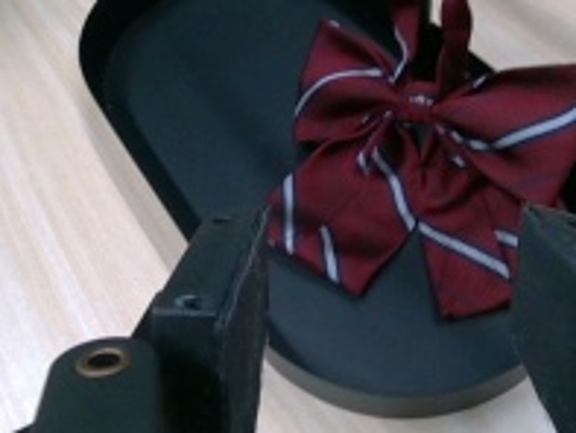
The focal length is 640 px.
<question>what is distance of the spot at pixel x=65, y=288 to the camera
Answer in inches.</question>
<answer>11 in</answer>
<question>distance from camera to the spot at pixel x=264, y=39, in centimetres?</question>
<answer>35 cm</answer>
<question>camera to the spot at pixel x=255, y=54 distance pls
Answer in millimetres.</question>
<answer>348 mm</answer>
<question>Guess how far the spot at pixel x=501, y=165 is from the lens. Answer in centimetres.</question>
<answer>24 cm</answer>
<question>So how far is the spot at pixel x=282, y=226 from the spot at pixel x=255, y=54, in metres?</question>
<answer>0.12 m</answer>
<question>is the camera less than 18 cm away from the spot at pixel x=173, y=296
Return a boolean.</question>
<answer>true</answer>
